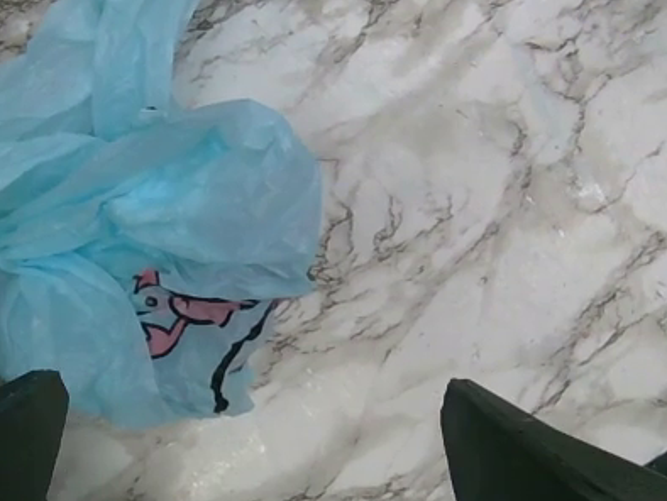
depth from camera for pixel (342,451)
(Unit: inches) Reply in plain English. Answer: Roughly 14.8 inches.
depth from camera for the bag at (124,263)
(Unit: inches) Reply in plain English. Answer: Roughly 11.3 inches.
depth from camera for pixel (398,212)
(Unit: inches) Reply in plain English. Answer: Roughly 14.6 inches.
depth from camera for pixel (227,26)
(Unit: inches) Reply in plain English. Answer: Roughly 13.9 inches.
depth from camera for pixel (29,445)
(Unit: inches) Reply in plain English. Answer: Roughly 4.8 inches.
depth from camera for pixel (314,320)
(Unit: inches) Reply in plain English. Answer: Roughly 14.5 inches.
